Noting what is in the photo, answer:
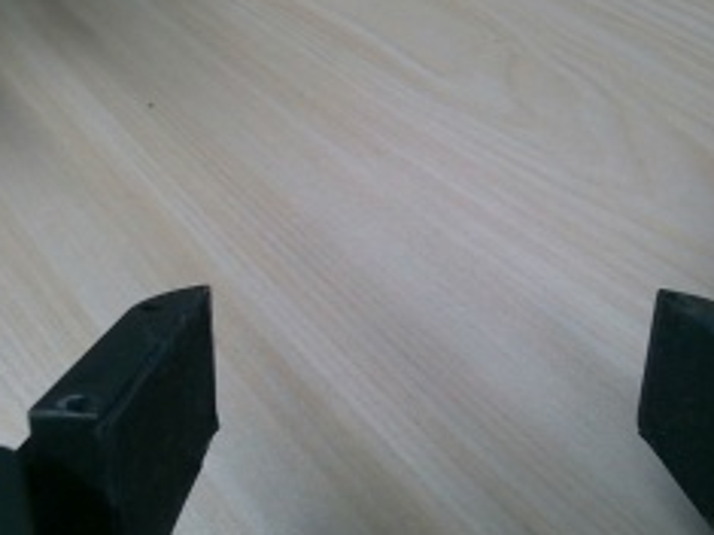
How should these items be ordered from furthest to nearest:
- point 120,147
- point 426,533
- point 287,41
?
point 287,41, point 120,147, point 426,533

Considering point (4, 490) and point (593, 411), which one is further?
point (593, 411)

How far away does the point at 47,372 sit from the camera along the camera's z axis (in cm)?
15.5

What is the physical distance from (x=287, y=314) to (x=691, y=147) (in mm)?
118

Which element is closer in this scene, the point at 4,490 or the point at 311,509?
the point at 4,490

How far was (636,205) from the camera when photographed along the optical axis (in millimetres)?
169

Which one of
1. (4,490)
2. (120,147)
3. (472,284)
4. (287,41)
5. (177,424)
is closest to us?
(4,490)

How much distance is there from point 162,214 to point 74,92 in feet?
0.22

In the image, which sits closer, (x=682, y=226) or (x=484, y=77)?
(x=682, y=226)

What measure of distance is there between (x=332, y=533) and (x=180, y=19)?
183 millimetres

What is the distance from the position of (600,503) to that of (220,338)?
0.09 m

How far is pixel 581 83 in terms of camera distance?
196 mm

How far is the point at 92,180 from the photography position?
0.19m

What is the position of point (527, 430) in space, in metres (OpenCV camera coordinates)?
(0.036, 0.034, 0.137)

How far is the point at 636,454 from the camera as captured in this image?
132 mm

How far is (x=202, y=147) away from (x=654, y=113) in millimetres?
130

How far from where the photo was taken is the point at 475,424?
139 mm

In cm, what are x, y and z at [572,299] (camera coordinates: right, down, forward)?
(5.1, 0.8, 15.4)

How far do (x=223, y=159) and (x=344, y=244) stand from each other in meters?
0.05

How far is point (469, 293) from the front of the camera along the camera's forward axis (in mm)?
158

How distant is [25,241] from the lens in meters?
0.18

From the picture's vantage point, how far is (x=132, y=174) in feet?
0.63

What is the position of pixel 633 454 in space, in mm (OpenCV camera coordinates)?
(56, 38, 132)
